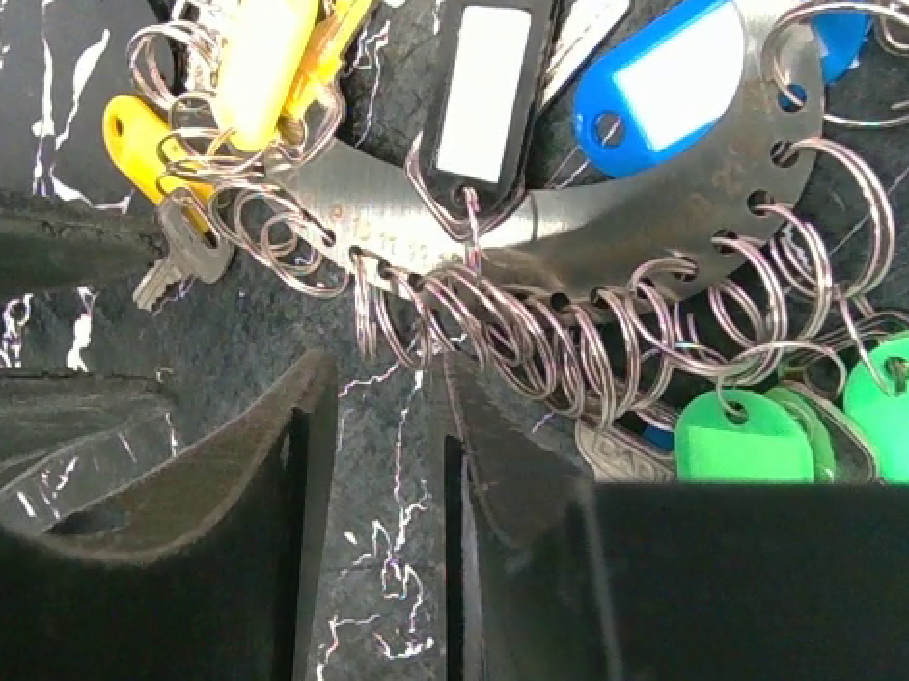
Q: To end up at the blue tag at column 657, row 87, should the key at column 332, row 37 be nudged left or right?
A: Right.
Q: Which horizontal direction does the yellow tag at column 275, row 18 take toward the blue tag at column 657, row 87 in this image, right or left?
A: Right.
